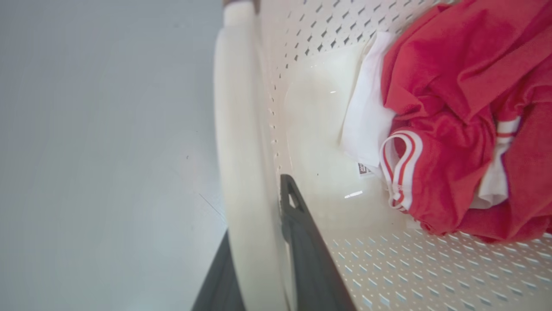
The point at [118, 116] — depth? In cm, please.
Its depth is about 19.9 cm.
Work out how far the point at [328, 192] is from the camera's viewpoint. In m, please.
0.209 m.
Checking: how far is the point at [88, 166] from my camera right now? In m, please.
0.203 m, roughly.
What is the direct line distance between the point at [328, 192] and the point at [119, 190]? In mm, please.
I get 209 mm.
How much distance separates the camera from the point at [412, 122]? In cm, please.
18.2 cm or so.
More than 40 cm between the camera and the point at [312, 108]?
No.
